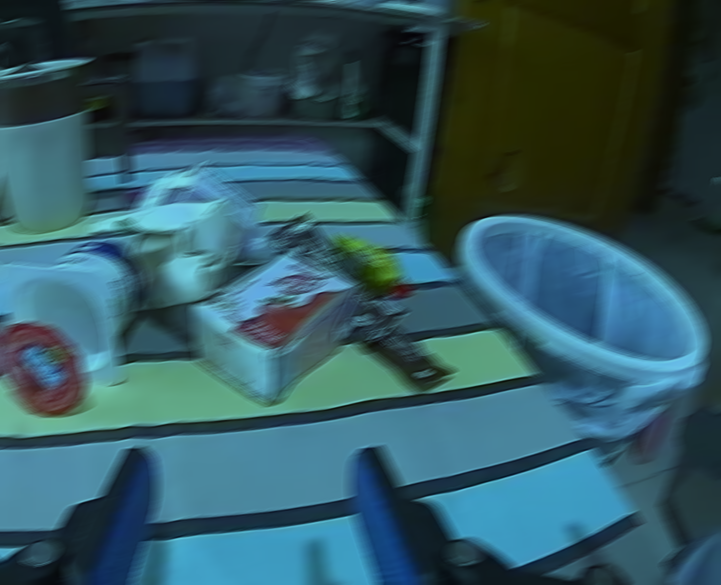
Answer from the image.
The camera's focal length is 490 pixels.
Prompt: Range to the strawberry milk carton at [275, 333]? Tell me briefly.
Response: Estimated at 8.6 inches.

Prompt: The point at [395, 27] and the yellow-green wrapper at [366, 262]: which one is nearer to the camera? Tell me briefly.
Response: Closer: the yellow-green wrapper at [366, 262]

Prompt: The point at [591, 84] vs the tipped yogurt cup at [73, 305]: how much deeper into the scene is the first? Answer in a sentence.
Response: The point at [591, 84] is 42.8 inches farther back.

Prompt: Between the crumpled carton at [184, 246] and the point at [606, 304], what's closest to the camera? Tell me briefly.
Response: The crumpled carton at [184, 246], it seems.

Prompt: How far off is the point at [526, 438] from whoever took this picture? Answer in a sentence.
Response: It's about 9.1 inches away.

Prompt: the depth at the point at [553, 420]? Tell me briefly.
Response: Looks like 9.7 inches.

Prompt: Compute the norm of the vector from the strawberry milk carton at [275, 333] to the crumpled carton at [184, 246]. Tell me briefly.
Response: About 2.2 inches apart.

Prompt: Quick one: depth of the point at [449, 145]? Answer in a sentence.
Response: It's roughly 50.7 inches from the lens.

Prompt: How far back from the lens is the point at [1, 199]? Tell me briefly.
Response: Close to 13.1 inches.

